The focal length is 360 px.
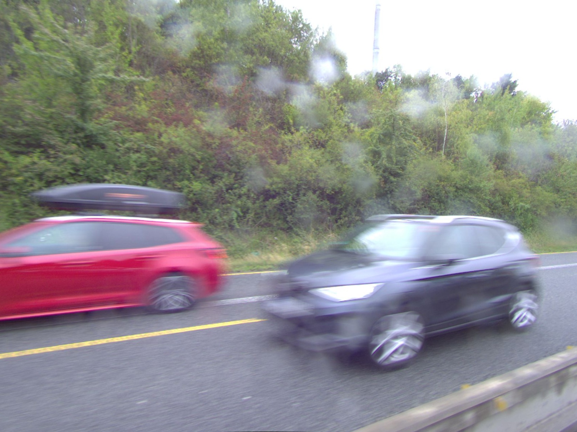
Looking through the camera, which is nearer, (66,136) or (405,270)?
(405,270)

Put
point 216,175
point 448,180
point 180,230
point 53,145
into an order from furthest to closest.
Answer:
1. point 448,180
2. point 216,175
3. point 53,145
4. point 180,230

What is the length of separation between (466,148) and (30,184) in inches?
852

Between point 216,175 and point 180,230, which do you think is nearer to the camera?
point 180,230

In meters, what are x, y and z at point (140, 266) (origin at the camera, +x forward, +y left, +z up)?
(4.97, 2.12, -0.69)

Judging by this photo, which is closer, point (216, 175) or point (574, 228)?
point (216, 175)

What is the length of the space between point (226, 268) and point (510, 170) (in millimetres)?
30562

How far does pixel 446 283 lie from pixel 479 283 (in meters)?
0.44

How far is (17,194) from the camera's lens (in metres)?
9.57

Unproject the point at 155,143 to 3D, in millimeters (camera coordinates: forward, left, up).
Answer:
(12822, 4885, 2565)

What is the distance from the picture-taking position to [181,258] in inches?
209

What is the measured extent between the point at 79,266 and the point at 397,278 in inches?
168

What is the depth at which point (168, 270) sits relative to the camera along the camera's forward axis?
5.20 m

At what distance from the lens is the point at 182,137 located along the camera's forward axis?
12.7 m

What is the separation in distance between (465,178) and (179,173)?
17051 mm

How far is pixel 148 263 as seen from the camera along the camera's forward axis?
198 inches

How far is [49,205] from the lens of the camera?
10220mm

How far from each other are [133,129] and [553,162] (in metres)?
34.1

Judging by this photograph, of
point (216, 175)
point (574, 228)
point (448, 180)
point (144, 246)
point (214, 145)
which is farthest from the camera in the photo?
point (574, 228)

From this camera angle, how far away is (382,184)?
17.6 meters

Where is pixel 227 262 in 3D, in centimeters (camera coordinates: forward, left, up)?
(573, 101, -74)

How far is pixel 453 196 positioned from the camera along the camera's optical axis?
21.2 metres

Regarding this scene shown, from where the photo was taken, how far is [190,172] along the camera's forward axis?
14.3 metres
